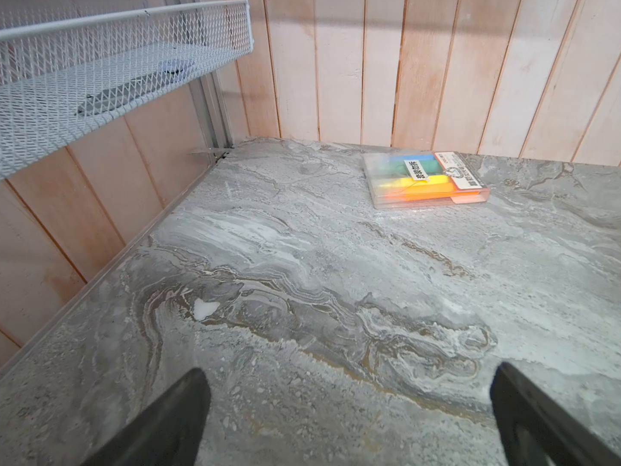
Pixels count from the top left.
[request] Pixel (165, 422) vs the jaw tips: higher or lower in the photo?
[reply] lower
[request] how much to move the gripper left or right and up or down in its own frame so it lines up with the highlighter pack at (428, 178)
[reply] 9.3 centimetres to the right, 3.4 centimetres down
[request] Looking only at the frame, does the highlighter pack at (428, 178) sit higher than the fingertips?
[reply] yes
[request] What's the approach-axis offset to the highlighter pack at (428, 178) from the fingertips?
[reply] 26.6 centimetres
